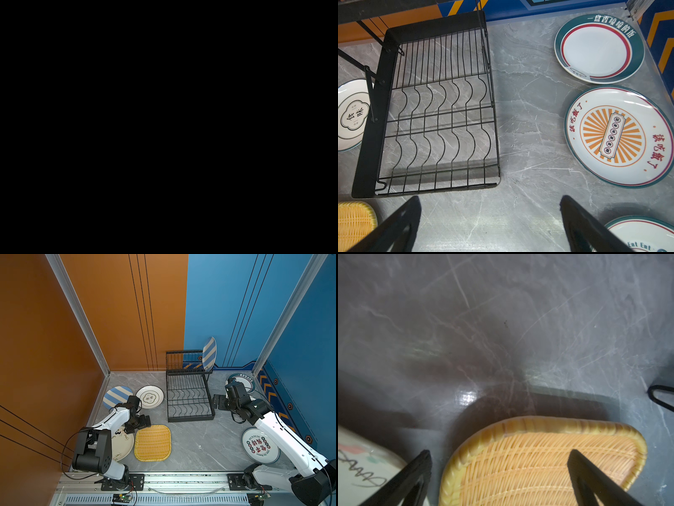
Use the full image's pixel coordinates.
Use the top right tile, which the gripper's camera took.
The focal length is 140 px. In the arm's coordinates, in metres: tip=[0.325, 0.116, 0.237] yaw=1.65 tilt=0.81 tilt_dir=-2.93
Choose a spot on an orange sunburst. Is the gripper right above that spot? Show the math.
Orange sunburst: pixel (619, 136)
Going straight down, the gripper lands at: (506, 184)
Gap right in the picture ≈ 0.247 m
Gap up in the picture ≈ 0.093 m
Picture right, in the arm's axes = (cos(yaw), sin(yaw)) = (cos(1.65), sin(1.65)) = (-0.079, 0.997)
Picture up, in the arm's axes = (-sin(yaw), cos(yaw)) = (-0.997, -0.079)
Move = gap right * picture right + gap up * picture up = 0.247 * (-0.079, 0.997) + 0.093 * (-0.997, -0.079) = (-0.112, 0.239) m
Goal = tip + move = (0.325, 0.116) + (-0.112, 0.239) = (0.213, 0.355) m
Length of the move = sqrt((-0.112)^2 + 0.239^2) = 0.264 m
Lined up (within 0.02 m)? 0.264 >= 0.02, so no
